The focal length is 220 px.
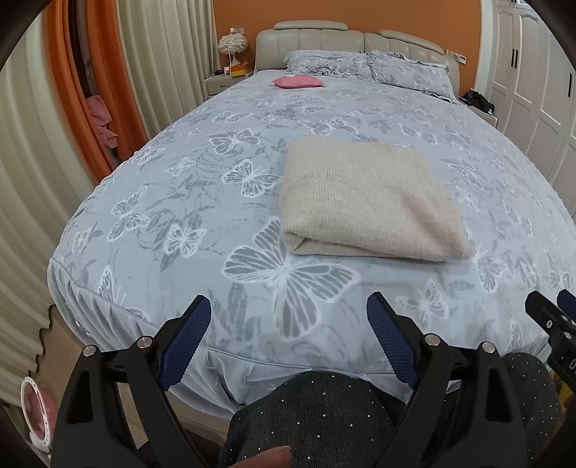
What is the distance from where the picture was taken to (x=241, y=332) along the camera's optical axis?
0.687 ft

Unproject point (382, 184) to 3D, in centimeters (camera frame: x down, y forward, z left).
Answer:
(-6.2, 25.6, -11.9)

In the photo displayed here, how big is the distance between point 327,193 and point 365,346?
0.560 ft

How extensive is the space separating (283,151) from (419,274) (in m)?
0.344

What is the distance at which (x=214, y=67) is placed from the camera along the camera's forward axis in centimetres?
168.4

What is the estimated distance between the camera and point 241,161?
1.379 ft

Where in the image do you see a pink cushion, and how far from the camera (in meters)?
[298,82], 0.902 meters

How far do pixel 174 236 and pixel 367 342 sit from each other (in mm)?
286

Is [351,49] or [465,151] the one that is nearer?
[465,151]

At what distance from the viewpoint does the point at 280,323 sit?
21.2 cm

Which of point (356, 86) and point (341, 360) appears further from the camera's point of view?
point (356, 86)

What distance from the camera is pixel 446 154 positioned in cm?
45.0

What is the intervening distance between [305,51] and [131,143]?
1413 millimetres

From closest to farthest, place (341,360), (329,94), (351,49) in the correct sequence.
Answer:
(341,360)
(329,94)
(351,49)

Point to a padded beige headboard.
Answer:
[353,39]

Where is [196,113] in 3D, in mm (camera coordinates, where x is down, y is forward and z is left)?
(-461, 708, 346)

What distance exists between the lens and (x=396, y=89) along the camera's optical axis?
3.323 ft

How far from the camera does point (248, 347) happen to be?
202 mm

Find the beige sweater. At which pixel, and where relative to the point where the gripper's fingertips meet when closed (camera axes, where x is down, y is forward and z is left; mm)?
(367, 201), offset (-72, 110, -92)

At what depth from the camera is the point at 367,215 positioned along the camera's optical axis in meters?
0.232
